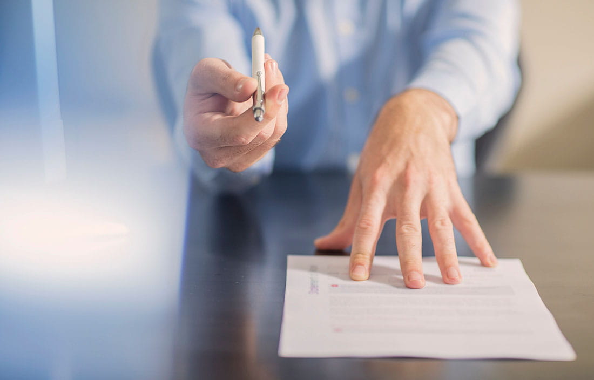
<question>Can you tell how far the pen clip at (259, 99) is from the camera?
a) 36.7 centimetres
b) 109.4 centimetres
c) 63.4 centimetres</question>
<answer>c)</answer>
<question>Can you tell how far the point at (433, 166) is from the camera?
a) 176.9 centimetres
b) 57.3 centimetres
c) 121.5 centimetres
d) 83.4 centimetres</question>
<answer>d)</answer>
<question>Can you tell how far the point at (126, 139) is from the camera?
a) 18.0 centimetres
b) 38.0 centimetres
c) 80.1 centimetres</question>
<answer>c)</answer>
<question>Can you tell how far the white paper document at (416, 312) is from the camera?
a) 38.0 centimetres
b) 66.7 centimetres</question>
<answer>b)</answer>
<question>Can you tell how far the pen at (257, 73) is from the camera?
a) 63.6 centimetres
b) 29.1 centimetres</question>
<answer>a)</answer>
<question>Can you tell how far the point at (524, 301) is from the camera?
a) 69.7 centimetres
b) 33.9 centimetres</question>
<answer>a)</answer>
